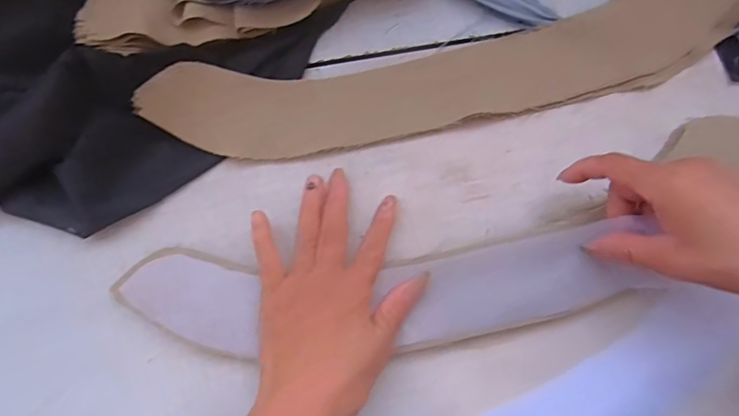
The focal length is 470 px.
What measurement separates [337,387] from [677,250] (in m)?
0.210

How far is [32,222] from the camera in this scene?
0.368 meters

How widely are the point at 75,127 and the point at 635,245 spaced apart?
1.215 ft

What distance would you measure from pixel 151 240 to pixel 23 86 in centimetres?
13.4

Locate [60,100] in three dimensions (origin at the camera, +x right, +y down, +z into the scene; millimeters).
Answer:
(-201, -71, 318)

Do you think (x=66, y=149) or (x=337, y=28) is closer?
(x=66, y=149)

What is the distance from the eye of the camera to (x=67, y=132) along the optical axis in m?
0.329

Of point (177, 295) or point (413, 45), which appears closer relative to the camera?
point (177, 295)

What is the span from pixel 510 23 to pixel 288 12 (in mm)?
175

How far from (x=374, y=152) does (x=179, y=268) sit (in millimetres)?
161

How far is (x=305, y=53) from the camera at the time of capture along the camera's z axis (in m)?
0.371

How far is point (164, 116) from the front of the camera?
0.353 metres

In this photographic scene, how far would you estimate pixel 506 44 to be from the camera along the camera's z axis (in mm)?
356

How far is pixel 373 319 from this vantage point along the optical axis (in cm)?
31.0

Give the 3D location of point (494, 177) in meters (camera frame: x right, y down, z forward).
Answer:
(0.095, -0.023, 0.349)

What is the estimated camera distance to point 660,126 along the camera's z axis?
34.5 centimetres

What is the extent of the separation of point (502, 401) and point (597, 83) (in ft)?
0.802

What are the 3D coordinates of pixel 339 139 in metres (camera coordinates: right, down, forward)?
(-0.022, -0.053, 0.357)

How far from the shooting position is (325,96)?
1.192 feet

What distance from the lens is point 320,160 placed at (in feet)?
1.178
